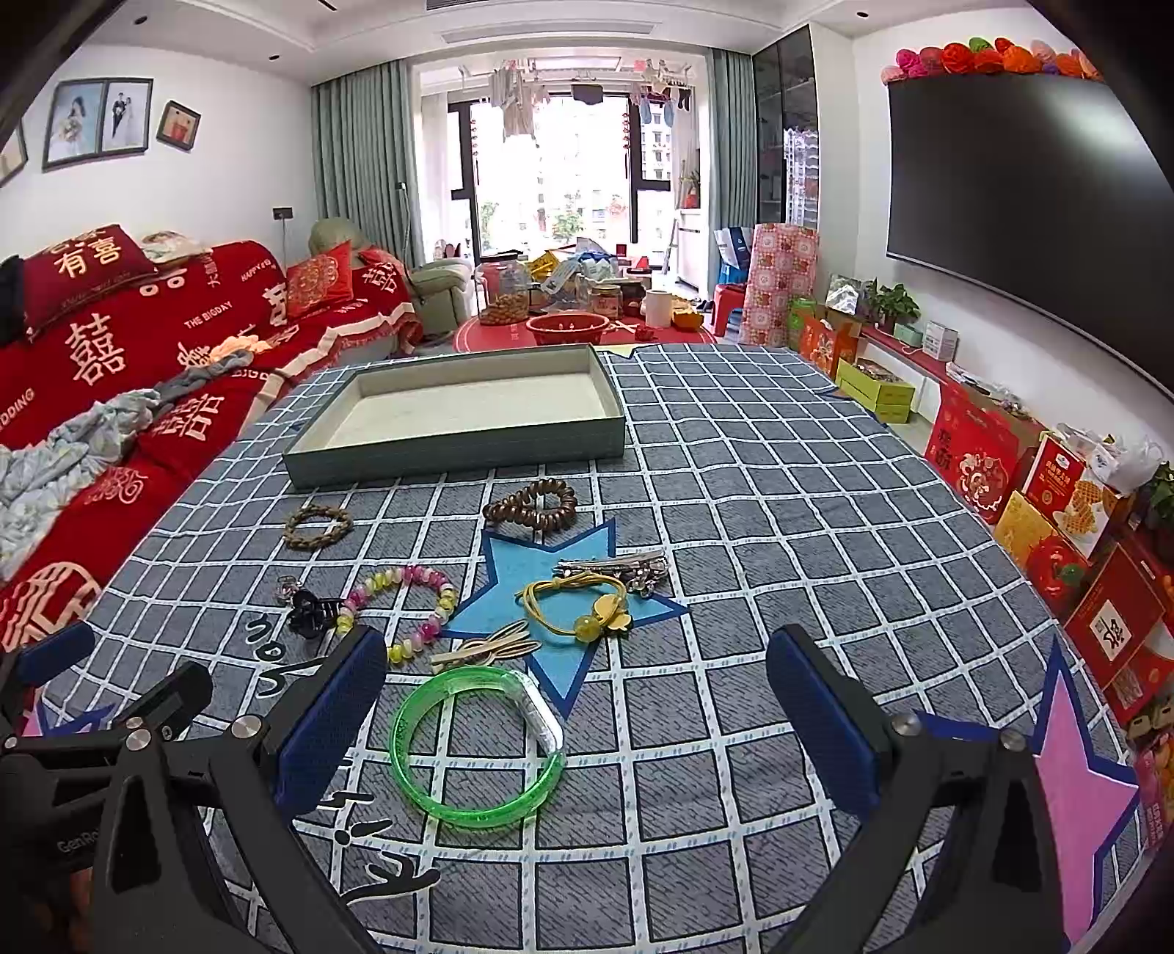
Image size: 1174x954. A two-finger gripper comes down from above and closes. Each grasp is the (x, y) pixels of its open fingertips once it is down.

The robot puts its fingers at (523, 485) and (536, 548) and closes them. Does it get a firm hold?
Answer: Yes

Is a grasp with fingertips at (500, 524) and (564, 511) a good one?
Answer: No

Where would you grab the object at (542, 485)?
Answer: [[475, 524], [583, 498]]

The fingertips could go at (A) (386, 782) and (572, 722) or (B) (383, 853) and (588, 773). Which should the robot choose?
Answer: A

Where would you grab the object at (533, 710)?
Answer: [[382, 788], [566, 702]]

